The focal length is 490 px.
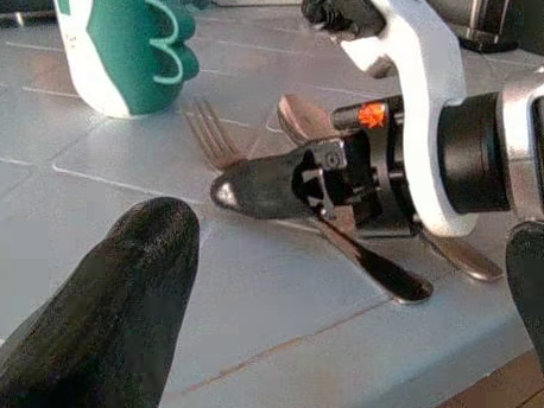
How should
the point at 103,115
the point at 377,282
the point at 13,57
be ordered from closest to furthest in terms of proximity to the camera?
1. the point at 377,282
2. the point at 103,115
3. the point at 13,57

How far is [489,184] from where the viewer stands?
0.546 feet

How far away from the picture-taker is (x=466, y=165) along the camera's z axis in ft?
0.55

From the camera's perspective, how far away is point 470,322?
0.20m

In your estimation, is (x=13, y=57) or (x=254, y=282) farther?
(x=13, y=57)

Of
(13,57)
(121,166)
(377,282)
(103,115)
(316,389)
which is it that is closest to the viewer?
(316,389)

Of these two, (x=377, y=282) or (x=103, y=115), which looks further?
(x=103, y=115)

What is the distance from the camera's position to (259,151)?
323 millimetres

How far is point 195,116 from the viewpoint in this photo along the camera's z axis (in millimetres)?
369

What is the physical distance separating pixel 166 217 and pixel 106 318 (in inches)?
1.20

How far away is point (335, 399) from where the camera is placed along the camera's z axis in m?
0.17

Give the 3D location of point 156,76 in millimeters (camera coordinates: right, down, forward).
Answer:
(-76, -84, 326)

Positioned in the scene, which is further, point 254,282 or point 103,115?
point 103,115

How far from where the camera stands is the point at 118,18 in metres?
0.30

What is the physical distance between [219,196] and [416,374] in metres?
0.13

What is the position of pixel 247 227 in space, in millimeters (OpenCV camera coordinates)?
(-12, 12, 251)

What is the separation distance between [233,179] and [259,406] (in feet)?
0.37

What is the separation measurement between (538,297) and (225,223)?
0.596 ft

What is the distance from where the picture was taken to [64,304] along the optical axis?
0.221 ft

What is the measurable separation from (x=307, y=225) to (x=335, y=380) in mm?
93

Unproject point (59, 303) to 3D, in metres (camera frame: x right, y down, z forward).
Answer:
(-0.028, 0.013, 0.068)

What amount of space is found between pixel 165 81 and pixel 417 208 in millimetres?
205

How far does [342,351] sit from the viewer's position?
7.28 inches
